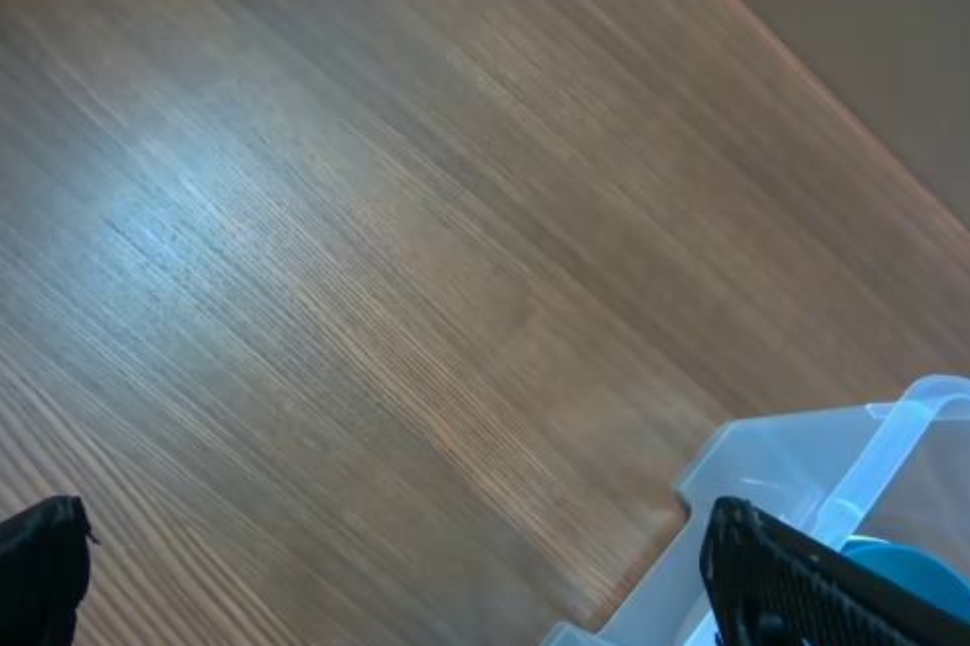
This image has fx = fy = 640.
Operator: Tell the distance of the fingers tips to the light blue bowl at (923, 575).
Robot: Roughly 373mm.
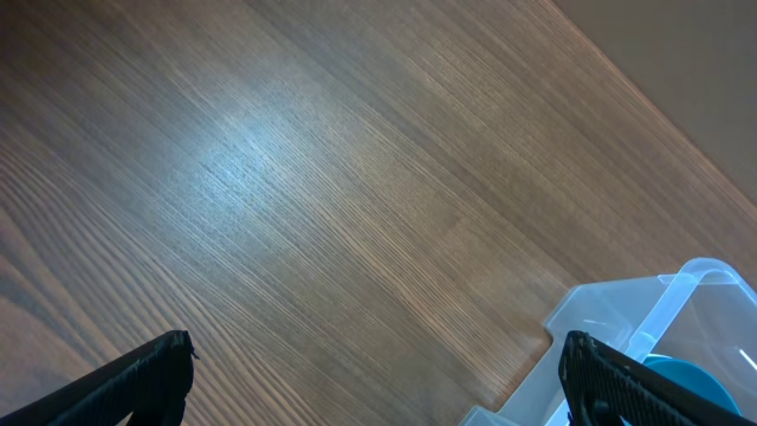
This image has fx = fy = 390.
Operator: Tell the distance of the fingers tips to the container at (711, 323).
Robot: Roughly 350mm.
